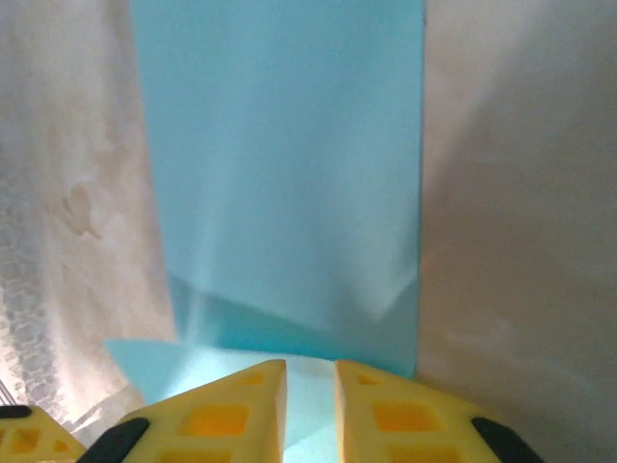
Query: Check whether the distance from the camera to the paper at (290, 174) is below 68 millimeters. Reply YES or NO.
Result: NO
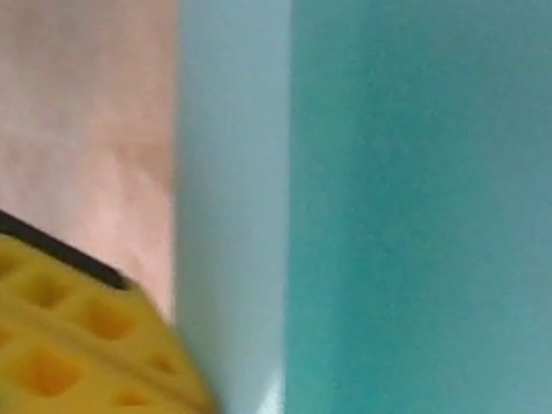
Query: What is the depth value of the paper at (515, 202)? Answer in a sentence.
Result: The camera sees the paper at (515, 202) at a depth of 149 millimeters.
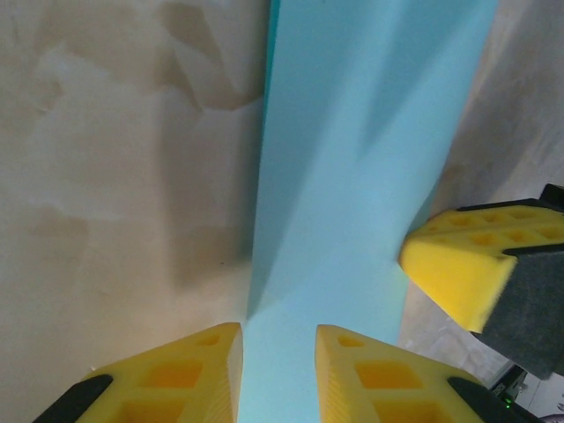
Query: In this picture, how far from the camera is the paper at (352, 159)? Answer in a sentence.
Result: Seen from the camera, the paper at (352, 159) lies at a depth of 111 millimeters.
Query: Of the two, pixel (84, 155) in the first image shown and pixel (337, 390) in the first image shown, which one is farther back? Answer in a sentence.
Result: Given pixel (84, 155) in the first image shown and pixel (337, 390) in the first image shown, the farther one from the lens is pixel (84, 155) in the first image shown.
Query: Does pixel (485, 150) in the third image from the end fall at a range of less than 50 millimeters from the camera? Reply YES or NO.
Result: NO
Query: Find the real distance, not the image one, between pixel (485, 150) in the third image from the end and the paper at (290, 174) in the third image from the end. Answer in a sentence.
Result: The 3D distance between pixel (485, 150) in the third image from the end and the paper at (290, 174) in the third image from the end comes to 46 millimeters.
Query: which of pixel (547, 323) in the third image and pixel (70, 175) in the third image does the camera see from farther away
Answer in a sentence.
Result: Between pixel (547, 323) in the third image and pixel (70, 175) in the third image, the one lying at greater depth is pixel (547, 323) in the third image.
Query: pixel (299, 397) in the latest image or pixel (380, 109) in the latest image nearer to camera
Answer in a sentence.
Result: When pixel (299, 397) in the latest image and pixel (380, 109) in the latest image are compared by distance to the camera, the closer is pixel (380, 109) in the latest image.
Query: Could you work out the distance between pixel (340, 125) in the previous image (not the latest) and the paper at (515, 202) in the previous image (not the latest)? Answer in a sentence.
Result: The distance separating pixel (340, 125) in the previous image (not the latest) and the paper at (515, 202) in the previous image (not the latest) is roughly 52 millimeters.
